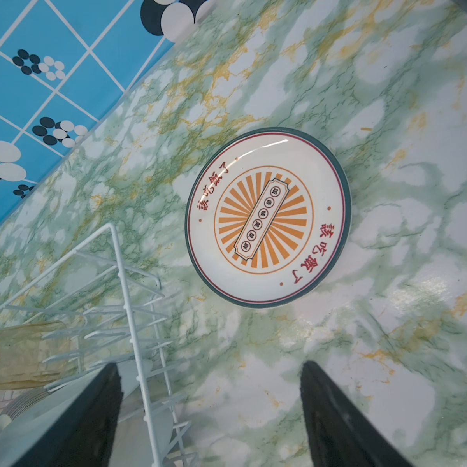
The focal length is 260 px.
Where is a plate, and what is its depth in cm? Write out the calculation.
Position in the image: (270, 201)
Edges: (199, 176), (337, 258)
Size in the image = sqrt((337 - 199)^2 + (258 - 176)^2) = 161 px
True size ≈ 17.4 cm
Depth = focal length * true size / size in the image = 260 * 17.4 / 161 = 28.1 cm
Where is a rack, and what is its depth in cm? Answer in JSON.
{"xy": [104, 339], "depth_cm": 38.0}
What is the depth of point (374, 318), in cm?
21.9
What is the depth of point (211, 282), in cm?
28.3
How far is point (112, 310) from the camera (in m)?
0.367
